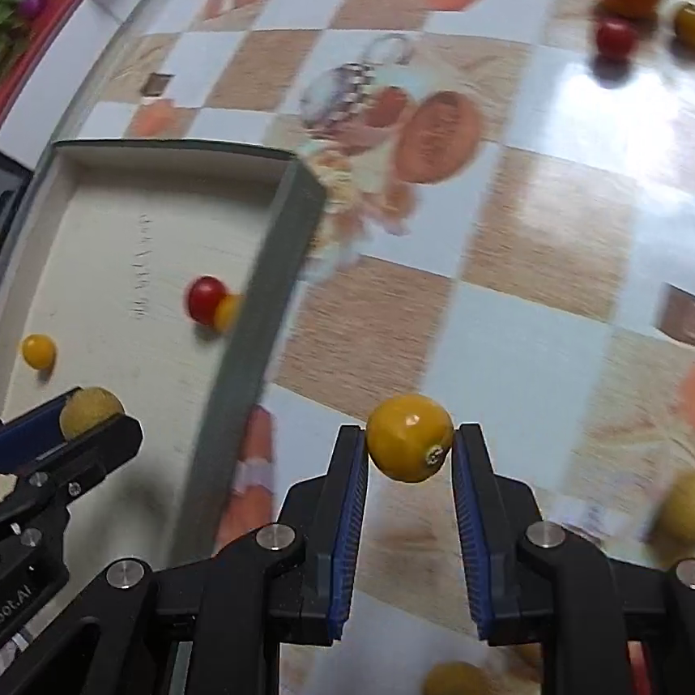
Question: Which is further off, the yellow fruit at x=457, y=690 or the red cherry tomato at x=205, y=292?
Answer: The red cherry tomato.

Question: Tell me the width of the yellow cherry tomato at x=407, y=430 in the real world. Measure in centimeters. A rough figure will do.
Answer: 2 centimetres.

